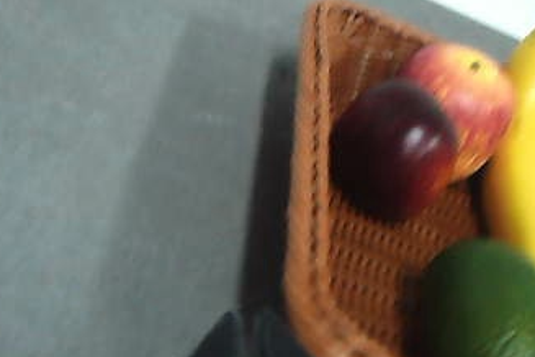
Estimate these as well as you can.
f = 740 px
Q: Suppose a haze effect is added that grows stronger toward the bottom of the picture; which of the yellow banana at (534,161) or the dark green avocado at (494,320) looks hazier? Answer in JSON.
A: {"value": "the dark green avocado"}
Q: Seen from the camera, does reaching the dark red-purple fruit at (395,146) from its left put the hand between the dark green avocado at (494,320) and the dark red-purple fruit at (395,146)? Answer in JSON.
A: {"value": "no"}
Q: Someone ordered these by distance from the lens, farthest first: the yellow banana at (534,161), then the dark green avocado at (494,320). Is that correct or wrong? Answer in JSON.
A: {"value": "correct"}
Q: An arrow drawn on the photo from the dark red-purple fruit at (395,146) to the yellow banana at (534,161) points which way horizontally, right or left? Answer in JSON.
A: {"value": "right"}
